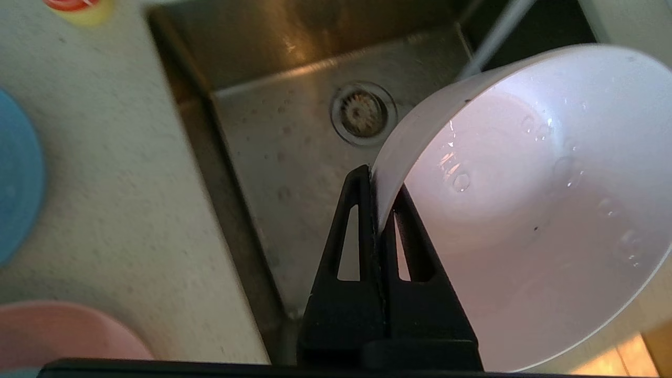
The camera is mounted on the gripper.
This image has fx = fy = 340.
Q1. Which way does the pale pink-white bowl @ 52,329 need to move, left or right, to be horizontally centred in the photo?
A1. Right.

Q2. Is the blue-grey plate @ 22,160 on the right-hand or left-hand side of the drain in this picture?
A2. Left.

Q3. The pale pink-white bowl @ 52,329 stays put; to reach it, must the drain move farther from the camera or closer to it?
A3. Closer.

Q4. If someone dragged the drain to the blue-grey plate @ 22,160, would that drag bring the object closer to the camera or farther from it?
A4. Closer.

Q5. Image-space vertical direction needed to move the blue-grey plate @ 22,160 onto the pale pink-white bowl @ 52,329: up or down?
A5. Down.

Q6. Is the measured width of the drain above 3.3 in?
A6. Yes.

